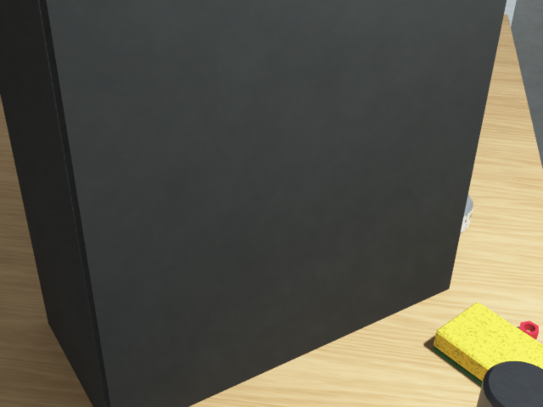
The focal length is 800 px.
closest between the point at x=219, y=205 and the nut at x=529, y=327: point at x=219, y=205
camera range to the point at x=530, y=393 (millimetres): 654
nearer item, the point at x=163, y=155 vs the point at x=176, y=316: point at x=163, y=155
